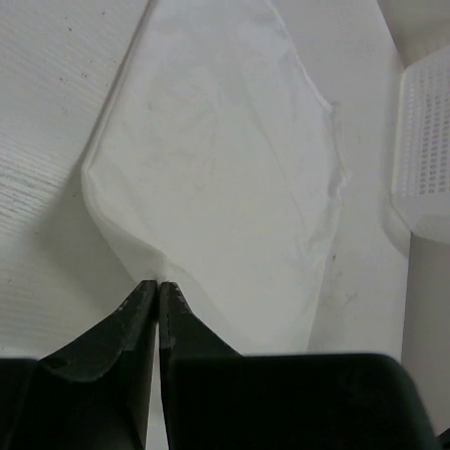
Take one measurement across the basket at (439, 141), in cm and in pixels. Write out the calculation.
True size ≈ 33.2 cm
Edge pixels: (434, 240), (441, 48)
Size in the image = √((441 − 434)² + (240 − 48)²) = 192 px
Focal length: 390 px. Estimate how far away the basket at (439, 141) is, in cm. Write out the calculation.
Distance from the camera = focal length × true size / size in the image = 390 × 33.2 / 192 = 67.4 cm
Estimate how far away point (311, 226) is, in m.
0.438
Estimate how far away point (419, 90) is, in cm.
67.0
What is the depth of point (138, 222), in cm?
24.9
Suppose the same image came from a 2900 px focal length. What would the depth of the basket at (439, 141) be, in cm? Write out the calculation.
Distance from the camera = focal length × true size / size in the image = 2900 × 33.2 / 192 = 501.5 cm
